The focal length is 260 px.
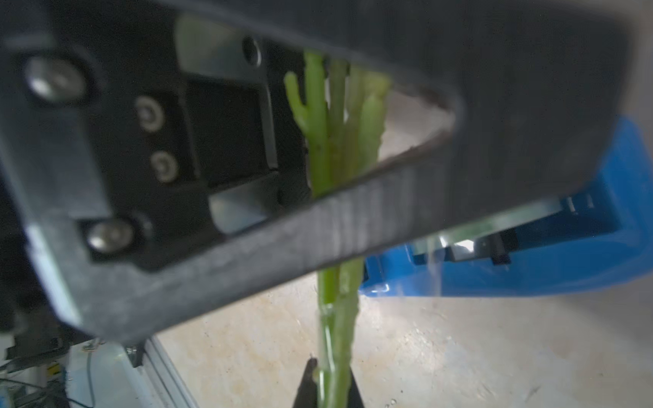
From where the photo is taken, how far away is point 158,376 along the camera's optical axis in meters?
0.389

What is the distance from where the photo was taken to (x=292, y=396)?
0.217 metres

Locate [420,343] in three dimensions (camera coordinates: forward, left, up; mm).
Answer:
(151, -56, -78)

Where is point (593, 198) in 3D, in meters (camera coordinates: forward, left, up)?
(0.078, -0.082, 0.002)

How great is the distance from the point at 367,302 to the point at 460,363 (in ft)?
0.197

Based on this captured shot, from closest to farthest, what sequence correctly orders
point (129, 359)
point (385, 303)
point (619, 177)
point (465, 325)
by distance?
point (619, 177) < point (465, 325) < point (385, 303) < point (129, 359)

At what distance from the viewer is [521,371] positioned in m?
0.122

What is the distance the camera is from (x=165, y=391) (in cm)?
37.7

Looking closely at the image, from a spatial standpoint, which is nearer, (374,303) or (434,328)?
(434,328)

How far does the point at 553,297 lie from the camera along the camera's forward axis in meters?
0.114

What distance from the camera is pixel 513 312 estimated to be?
0.406 ft

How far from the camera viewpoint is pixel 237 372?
0.872 feet

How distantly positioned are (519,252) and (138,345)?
523 millimetres

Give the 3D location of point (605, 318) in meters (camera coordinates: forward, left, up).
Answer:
(0.105, -0.117, -0.045)

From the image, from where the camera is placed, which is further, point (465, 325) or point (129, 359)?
point (129, 359)

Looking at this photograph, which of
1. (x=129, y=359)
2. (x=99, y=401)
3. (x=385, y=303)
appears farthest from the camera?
(x=99, y=401)

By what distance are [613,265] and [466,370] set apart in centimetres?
9.2

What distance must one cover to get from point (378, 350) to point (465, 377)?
5.1 centimetres

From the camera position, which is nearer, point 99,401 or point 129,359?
point 129,359

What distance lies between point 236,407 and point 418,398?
0.211m

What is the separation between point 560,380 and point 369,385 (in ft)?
0.345

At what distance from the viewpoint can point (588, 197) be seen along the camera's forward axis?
7.9cm

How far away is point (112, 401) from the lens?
20.72 inches
